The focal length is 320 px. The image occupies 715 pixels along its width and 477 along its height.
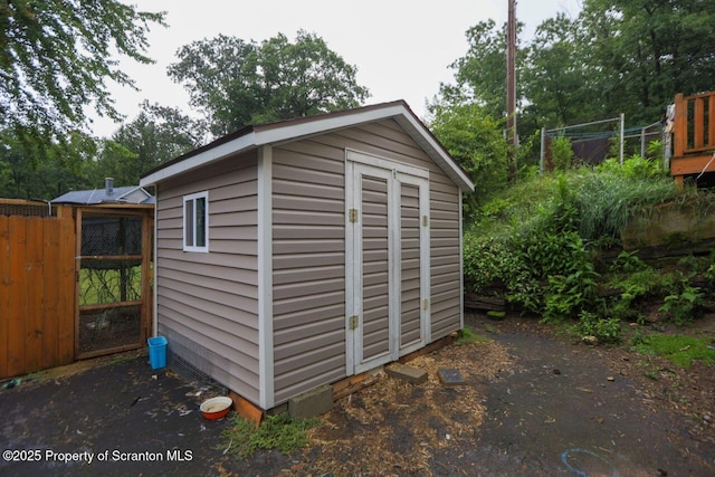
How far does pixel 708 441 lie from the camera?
7.93ft

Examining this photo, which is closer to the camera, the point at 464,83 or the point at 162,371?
the point at 162,371

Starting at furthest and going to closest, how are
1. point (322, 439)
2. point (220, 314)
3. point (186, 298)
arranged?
point (186, 298) > point (220, 314) > point (322, 439)

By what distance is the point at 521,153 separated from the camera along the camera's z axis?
368 inches

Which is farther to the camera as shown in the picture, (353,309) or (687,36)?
(687,36)

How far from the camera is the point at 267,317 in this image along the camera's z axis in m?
2.62

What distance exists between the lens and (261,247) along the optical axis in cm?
262

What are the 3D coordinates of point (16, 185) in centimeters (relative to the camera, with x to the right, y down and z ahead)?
(-2048, -315, 1933)

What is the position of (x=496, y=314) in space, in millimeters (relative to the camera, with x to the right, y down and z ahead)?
(2515, 1374, 5824)

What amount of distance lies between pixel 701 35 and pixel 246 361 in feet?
62.3

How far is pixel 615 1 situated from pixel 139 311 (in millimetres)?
20111

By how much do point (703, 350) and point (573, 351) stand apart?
1264 millimetres

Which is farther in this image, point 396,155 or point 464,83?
point 464,83

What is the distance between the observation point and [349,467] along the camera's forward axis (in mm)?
2230

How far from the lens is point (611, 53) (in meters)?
14.7

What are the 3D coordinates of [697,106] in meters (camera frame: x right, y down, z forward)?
(4.89, -1.89, 4.63)

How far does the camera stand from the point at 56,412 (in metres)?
2.96

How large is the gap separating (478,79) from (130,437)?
21805 mm

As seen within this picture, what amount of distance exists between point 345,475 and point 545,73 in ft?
68.4

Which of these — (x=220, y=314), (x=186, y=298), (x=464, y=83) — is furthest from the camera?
(x=464, y=83)

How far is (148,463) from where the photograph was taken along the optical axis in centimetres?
231

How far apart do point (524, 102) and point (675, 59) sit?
19.2 feet

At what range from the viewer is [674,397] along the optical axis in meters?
3.05
